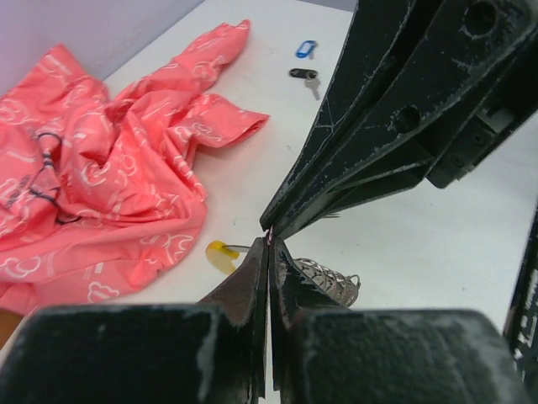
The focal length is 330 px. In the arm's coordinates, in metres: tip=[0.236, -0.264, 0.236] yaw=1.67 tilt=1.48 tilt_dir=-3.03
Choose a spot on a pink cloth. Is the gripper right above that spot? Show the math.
Pink cloth: at (103, 208)
Where the gripper would land: (295, 344)
Gap right in the picture ~ -0.216 m
Gap up in the picture ~ 0.144 m
Picture right, in the arm's axes = (cos(yaw), sin(yaw)) = (cos(1.67), sin(1.67)) = (-0.099, 0.995)
Picture up, in the arm's axes = (-sin(yaw), cos(yaw)) = (-0.995, -0.099)
Move = gap right * picture right + gap up * picture up = -0.216 * (-0.099, 0.995) + 0.144 * (-0.995, -0.099) = (-0.122, -0.229) m
Target = tip + move = (0.236, -0.264) + (-0.122, -0.229) = (0.114, -0.493) m
Length of the move = sqrt((-0.122)**2 + (-0.229)**2) = 0.259 m
Lined up (within 0.02 m)? 0.259 >= 0.02, so no
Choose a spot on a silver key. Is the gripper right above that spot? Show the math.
Silver key: at (311, 83)
Where the gripper would land: (295, 344)
Gap right in the picture ~ 0.044 m
Gap up in the picture ~ 0.397 m
Picture right, in the arm's axes = (cos(yaw), sin(yaw)) = (cos(1.67), sin(1.67)) = (-0.099, 0.995)
Picture up, in the arm's axes = (-sin(yaw), cos(yaw)) = (-0.995, -0.099)
Move = gap right * picture right + gap up * picture up = 0.044 * (-0.099, 0.995) + 0.397 * (-0.995, -0.099) = (-0.399, 0.004) m
Target = tip + move = (0.236, -0.264) + (-0.399, 0.004) = (-0.163, -0.260) m
Length of the move = sqrt((-0.399)**2 + 0.004**2) = 0.399 m
Lined up (within 0.02 m)? 0.399 >= 0.02, so no
